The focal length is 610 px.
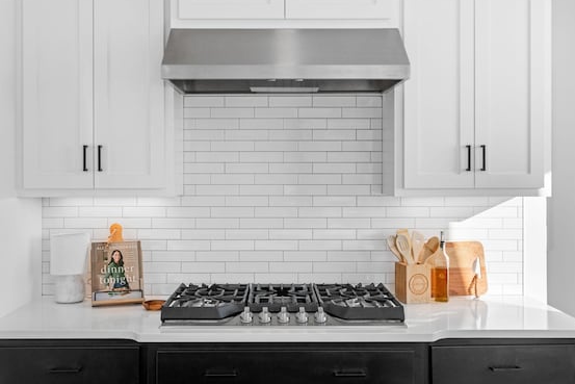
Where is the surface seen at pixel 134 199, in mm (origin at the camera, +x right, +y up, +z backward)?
(-723, -34, -2866)

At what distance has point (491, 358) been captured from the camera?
2.21 meters

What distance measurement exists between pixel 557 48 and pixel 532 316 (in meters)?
2.24

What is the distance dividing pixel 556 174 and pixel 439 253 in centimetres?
171

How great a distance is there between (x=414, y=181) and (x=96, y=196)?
4.35 feet

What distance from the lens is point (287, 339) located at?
2.16m

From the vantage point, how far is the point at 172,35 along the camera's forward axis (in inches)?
96.2

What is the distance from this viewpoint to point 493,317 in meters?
2.41

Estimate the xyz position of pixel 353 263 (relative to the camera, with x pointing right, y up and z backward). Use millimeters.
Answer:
(311, -341, -2905)

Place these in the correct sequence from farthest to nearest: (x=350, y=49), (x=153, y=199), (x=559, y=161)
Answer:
1. (x=559, y=161)
2. (x=153, y=199)
3. (x=350, y=49)

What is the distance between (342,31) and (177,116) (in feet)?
2.64

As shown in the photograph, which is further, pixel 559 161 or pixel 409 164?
pixel 559 161

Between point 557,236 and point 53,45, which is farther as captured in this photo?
point 557,236

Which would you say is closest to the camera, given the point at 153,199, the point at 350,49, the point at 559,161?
the point at 350,49

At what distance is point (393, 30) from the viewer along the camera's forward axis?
2.49 metres

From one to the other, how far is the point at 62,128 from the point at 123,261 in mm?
648

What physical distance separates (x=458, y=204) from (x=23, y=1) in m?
2.12

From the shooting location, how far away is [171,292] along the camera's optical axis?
2.89m

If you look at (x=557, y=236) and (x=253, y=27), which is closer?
(x=253, y=27)

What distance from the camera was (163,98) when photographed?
8.28 feet

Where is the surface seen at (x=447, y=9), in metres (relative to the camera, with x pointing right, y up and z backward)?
(0.66, 0.75, -2.53)

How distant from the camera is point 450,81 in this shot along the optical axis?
253 centimetres

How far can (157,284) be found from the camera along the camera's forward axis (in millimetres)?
2884
